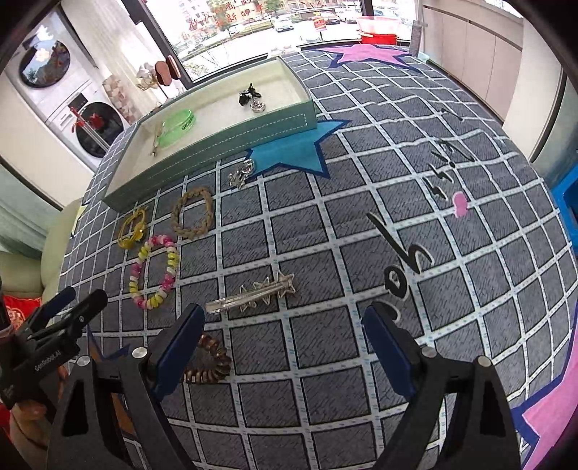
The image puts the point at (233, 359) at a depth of 13 centimeters.
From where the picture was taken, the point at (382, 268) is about 13 centimeters away.
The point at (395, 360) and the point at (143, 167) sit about 37 centimeters from each other.
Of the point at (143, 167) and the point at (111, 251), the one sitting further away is the point at (143, 167).
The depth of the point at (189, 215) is 20 centimeters.
